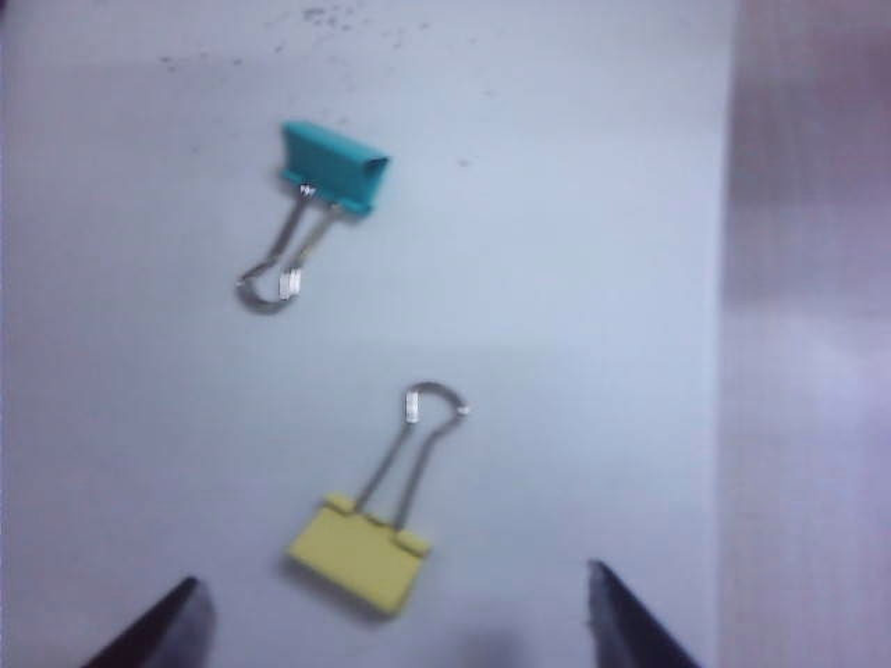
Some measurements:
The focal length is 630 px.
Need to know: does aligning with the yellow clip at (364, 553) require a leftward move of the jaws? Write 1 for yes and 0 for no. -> 1
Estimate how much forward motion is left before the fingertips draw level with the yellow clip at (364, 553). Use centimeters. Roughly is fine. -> Roughly 3 centimeters.
